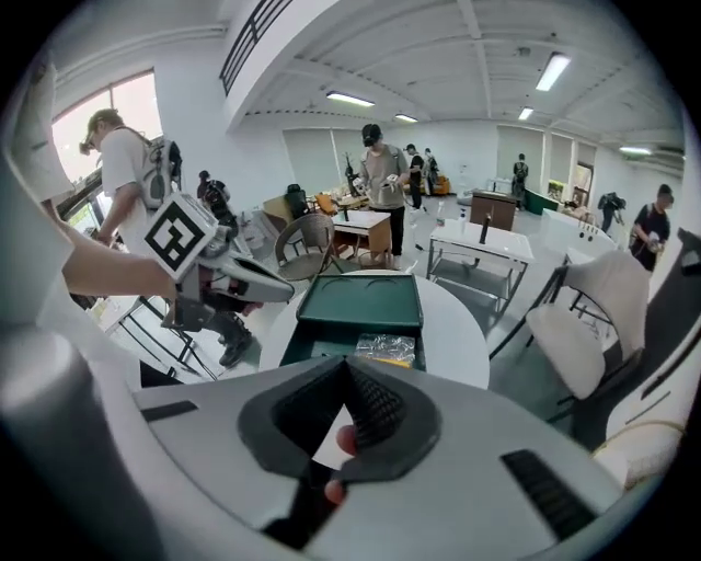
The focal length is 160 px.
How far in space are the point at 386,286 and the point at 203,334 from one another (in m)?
1.86

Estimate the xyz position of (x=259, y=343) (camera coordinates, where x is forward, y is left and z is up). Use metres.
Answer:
(1.209, 0.732, -0.551)

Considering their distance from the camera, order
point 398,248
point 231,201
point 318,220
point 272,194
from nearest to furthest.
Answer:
point 318,220 → point 398,248 → point 231,201 → point 272,194

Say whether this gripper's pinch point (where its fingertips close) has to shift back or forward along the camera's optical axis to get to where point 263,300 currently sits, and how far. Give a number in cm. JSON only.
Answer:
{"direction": "forward", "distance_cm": 9.3}

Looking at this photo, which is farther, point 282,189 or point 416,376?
point 282,189

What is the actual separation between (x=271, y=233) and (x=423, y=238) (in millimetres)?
2403

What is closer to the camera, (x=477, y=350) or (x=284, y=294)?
(x=284, y=294)

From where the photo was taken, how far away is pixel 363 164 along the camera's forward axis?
1.58 metres

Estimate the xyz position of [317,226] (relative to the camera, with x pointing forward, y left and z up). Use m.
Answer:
(1.264, 0.245, 0.398)

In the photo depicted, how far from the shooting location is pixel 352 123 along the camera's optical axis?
166.32 inches

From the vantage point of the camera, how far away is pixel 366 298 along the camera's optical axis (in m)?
0.34

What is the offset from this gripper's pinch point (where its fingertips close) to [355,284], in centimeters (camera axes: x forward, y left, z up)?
(27.8, -2.4, 3.5)

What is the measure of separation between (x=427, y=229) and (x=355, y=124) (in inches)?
179.14

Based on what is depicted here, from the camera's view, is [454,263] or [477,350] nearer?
[477,350]

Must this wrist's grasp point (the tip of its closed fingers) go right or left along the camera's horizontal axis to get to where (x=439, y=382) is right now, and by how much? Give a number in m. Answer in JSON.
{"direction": "right", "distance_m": 0.049}

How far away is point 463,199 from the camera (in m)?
4.08

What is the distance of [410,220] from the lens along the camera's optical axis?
11.194ft

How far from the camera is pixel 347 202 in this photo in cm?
418.2

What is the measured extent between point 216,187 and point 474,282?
10.727 ft

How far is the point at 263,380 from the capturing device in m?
0.07

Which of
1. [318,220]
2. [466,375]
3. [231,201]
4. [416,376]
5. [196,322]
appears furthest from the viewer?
[231,201]

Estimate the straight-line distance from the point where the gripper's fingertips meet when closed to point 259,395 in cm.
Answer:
5.9

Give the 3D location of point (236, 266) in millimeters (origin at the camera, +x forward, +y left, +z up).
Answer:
(180, 137, 12)

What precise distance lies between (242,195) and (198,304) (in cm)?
386.4

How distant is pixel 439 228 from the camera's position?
1.14 meters

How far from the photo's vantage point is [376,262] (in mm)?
1556

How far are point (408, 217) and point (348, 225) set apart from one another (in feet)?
8.49
